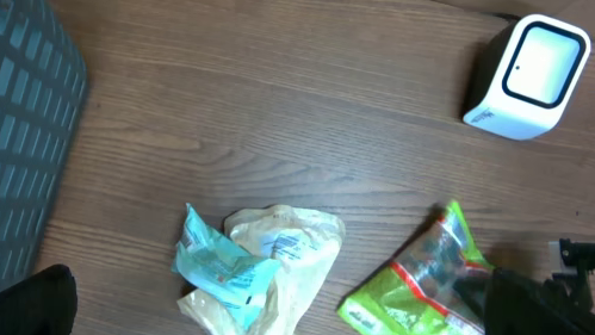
Measured from the camera, the spot at (197, 136) is 45 centimeters away.
In this image, the depth of the spot at (420, 221) is roughly 48 centimeters.
The estimated depth of the spot at (26, 10) from the camera is 27 centimeters.
The distance from the camera to the spot at (12, 69) is 27 centimeters.
From where the picture was taken, the spot at (2, 64) is about 26 centimeters away.
The camera sees the spot at (493, 35) at a depth of 52 centimeters.
The spot at (256, 303) and the spot at (12, 69) are 29 centimeters apart.
A straight line from the spot at (26, 10) to the spot at (197, 136) would be 22 centimeters long.
